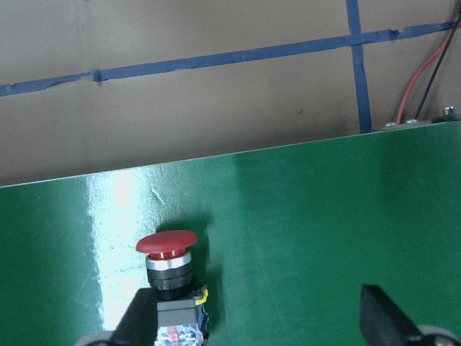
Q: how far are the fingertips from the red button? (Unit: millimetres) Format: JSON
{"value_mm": 82}
